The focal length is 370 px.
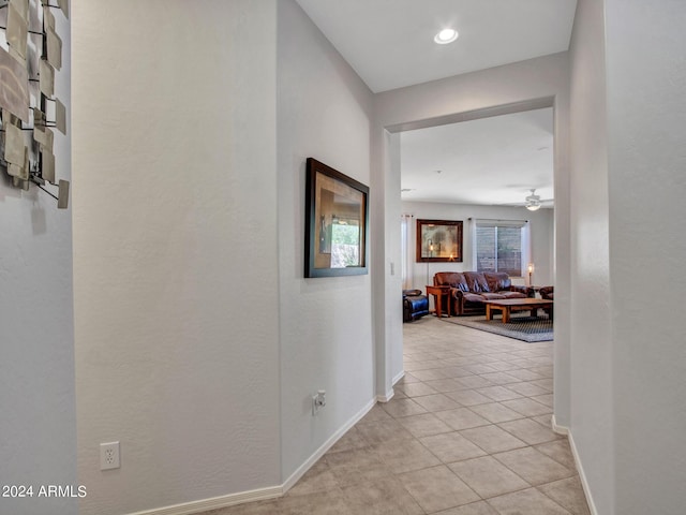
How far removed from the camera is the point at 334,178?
2.43m

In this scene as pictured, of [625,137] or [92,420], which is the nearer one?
[625,137]

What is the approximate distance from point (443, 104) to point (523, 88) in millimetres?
574

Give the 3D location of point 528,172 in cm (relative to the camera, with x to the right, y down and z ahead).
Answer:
(297, -136, 591)

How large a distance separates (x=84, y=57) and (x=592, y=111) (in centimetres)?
226

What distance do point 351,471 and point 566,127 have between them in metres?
2.58

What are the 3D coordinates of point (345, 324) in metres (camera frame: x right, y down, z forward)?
(0.02, 0.47, 2.60)

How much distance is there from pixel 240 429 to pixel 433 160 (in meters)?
4.47

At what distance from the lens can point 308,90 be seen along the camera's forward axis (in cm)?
221

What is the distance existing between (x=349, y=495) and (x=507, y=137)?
13.4 feet

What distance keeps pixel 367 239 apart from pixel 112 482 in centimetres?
211

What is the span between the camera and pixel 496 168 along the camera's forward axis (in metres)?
5.75

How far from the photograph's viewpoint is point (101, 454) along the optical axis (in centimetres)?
164

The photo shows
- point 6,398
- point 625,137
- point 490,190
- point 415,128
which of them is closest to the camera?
point 6,398

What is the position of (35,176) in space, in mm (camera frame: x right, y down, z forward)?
(-623, -164, 751)

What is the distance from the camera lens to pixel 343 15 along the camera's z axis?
221 cm

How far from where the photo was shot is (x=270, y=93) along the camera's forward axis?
1883 mm

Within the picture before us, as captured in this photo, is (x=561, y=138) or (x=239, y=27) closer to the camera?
(x=239, y=27)

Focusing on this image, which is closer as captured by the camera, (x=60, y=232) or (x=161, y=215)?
(x=60, y=232)

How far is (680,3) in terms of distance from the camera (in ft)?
4.17

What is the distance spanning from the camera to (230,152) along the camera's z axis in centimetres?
182

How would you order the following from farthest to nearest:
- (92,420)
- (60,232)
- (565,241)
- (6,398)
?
(565,241) → (92,420) → (60,232) → (6,398)

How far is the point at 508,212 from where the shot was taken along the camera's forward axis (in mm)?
9703
